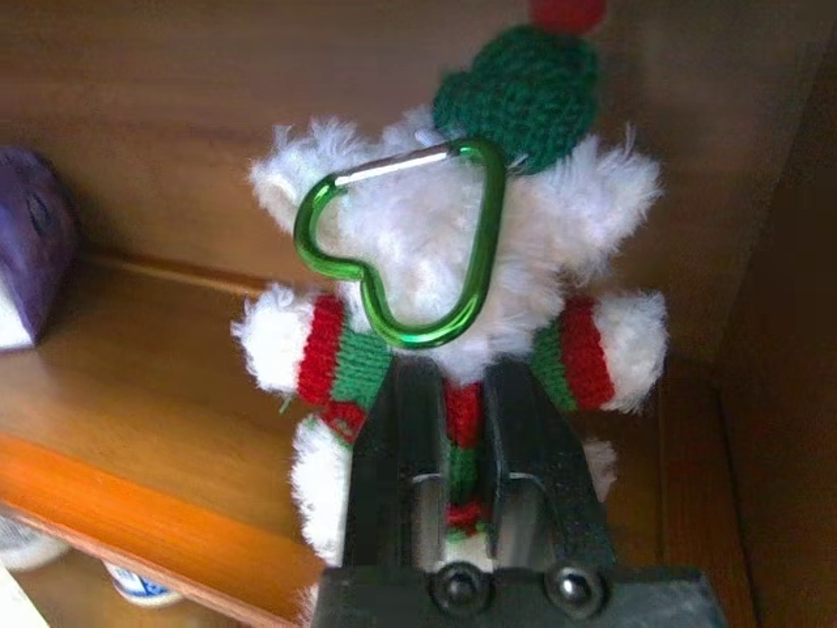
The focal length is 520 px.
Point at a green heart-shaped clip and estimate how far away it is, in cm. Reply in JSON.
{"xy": [408, 336], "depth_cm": 8.3}
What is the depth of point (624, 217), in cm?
8.8
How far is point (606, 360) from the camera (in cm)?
9.4
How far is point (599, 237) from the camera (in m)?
0.089
